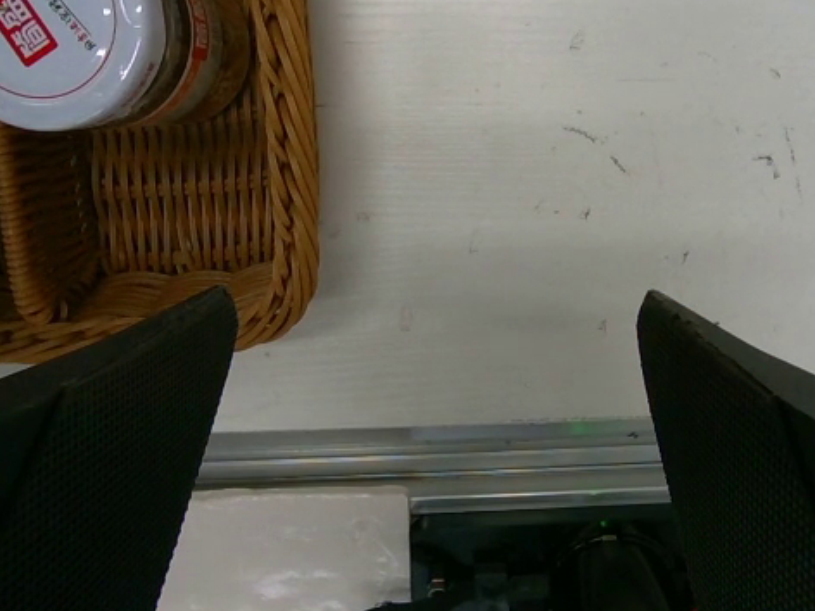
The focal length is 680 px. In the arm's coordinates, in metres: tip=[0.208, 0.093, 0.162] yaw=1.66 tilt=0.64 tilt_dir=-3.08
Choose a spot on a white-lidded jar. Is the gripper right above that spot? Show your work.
White-lidded jar: pixel (61, 26)
Spot straight below the gripper: (441, 184)
Error right in the picture ~ -0.100 m
Error up in the picture ~ 0.061 m
Picture right, in the arm's axes = (cos(yaw), sin(yaw)) = (cos(1.66), sin(1.66)) = (-0.089, 0.996)
Picture up, in the arm's axes = (-sin(yaw), cos(yaw)) = (-0.996, -0.089)
Move = error right * picture right + error up * picture up = -0.100 * (-0.089, 0.996) + 0.061 * (-0.996, -0.089) = (-0.052, -0.105) m
Goal = tip + move = (0.208, 0.093) + (-0.052, -0.105) = (0.156, -0.012) m
Distance to move = sqrt((-0.052)**2 + (-0.105)**2) = 0.117 m
Lined up (within 0.02 m)? 0.117 >= 0.02, so no
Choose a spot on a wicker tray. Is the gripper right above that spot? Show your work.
Wicker tray: pixel (123, 221)
Spot straight below the gripper: (441, 184)
Error right in the picture ~ -0.135 m
Error up in the picture ~ -0.015 m
Picture right, in the arm's axes = (cos(yaw), sin(yaw)) = (cos(1.66), sin(1.66)) = (-0.089, 0.996)
Picture up, in the arm's axes = (-sin(yaw), cos(yaw)) = (-0.996, -0.089)
Move = error right * picture right + error up * picture up = -0.135 * (-0.089, 0.996) + (-0.015) * (-0.996, -0.089) = (0.027, -0.133) m
Goal = tip + move = (0.208, 0.093) + (0.027, -0.133) = (0.235, -0.040) m
Distance to move = sqrt(0.027**2 + (-0.133)**2) = 0.136 m
Lined up (within 0.02 m)? 0.136 >= 0.02, so no
